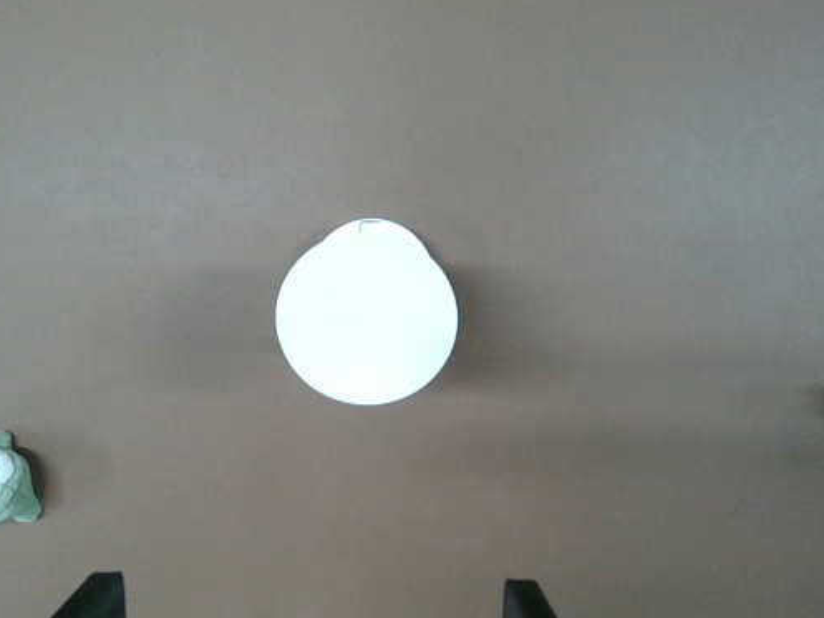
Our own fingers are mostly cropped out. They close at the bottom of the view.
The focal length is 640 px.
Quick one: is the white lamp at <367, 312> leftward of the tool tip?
No.

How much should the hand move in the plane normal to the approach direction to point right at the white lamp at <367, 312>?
It's 0.02 m to the right and 0.08 m up.

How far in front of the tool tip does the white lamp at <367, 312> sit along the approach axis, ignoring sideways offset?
That'd be 0.26 m.

